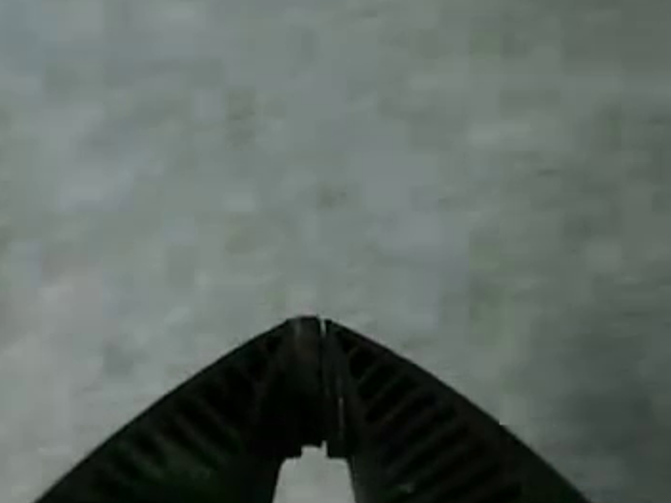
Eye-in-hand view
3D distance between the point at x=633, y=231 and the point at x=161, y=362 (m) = 0.138
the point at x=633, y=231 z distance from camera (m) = 0.240
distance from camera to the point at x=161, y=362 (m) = 0.252
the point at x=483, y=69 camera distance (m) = 0.231
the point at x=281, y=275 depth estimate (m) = 0.245
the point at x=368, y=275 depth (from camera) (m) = 0.245
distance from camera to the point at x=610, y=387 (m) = 0.251
